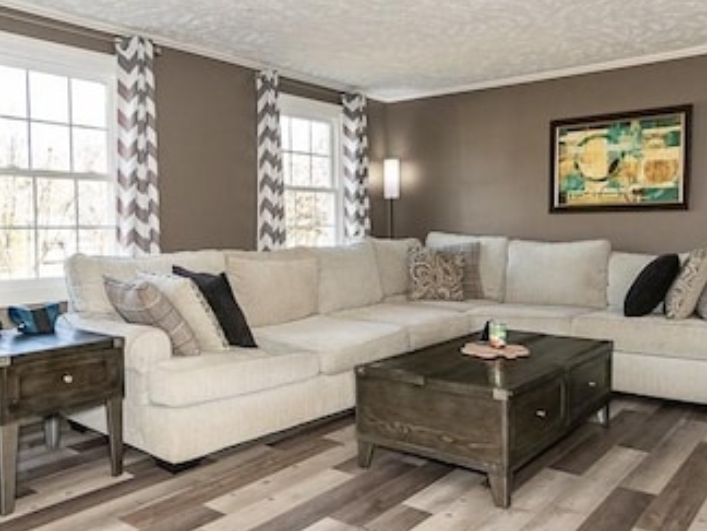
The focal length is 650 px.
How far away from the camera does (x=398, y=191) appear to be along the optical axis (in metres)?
6.04

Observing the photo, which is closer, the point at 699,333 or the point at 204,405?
the point at 204,405

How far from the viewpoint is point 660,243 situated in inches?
193

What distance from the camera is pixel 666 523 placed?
8.14 feet

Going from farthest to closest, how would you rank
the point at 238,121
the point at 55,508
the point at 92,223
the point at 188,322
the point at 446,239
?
the point at 446,239 > the point at 238,121 > the point at 92,223 > the point at 188,322 > the point at 55,508

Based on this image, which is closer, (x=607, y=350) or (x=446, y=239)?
(x=607, y=350)

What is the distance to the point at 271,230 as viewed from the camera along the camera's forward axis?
4876mm

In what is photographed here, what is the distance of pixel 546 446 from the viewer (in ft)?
9.35

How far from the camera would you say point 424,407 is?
2.76 metres

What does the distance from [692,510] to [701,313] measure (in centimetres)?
170

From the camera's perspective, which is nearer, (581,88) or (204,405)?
(204,405)

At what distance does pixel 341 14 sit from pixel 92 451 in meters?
2.67

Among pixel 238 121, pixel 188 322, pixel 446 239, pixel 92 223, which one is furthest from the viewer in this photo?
pixel 446 239

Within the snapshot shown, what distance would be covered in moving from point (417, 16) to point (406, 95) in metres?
2.29

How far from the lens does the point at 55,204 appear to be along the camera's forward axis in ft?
11.9

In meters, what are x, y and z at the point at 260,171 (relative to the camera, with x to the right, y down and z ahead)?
(-0.70, -0.70, 4.77)

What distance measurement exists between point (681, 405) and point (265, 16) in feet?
10.9

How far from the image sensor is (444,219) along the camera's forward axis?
593cm

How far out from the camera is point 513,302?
4.98m

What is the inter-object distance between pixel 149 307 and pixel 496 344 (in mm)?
1656

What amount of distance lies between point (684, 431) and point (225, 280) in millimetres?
2516

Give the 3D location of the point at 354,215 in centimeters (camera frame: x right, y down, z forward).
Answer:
(-1, -45, 580)

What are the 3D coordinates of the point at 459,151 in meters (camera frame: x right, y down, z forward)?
(0.91, -1.01, 5.77)
